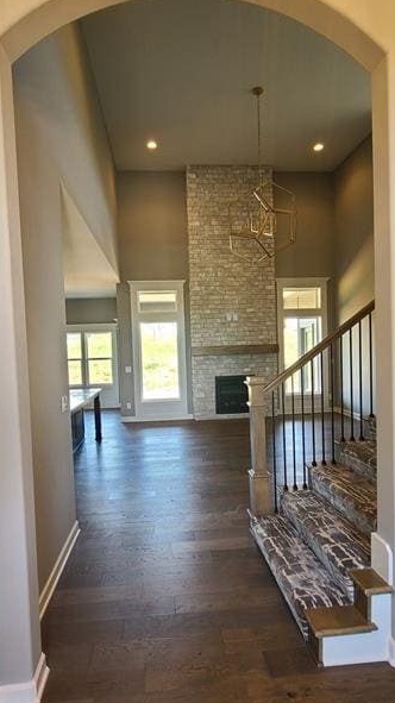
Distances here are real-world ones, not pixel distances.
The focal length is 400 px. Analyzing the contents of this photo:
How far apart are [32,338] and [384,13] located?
2174 millimetres

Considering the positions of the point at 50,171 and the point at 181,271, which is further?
the point at 181,271

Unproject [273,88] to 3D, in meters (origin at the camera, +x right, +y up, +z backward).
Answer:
(1.04, 3.64, -5.64)

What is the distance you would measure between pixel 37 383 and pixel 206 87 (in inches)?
203

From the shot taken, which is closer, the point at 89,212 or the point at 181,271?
the point at 89,212

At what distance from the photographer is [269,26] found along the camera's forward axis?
4.46 m

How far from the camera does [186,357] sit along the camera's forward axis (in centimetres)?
812

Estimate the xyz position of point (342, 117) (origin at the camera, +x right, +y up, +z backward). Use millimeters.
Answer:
(2281, 3699, -6441)

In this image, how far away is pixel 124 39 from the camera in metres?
4.58

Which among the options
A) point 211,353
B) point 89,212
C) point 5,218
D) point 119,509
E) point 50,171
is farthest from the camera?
point 211,353

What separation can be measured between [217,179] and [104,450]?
5.59 metres

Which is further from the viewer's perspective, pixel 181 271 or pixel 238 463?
pixel 181 271

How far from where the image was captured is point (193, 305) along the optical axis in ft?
25.7

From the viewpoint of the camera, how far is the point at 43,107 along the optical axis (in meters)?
2.55

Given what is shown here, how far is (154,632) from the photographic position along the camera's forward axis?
6.38 ft

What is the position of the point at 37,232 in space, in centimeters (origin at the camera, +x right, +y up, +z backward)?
(-96, 71, -239)

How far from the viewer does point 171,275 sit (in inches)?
317

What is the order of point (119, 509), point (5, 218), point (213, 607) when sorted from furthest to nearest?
point (119, 509)
point (213, 607)
point (5, 218)

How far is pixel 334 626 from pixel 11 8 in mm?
2817

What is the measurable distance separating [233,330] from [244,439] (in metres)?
2.55

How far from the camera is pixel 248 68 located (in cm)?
520

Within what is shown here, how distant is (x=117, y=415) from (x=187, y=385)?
1916 mm

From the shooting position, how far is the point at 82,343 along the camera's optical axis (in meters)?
9.70
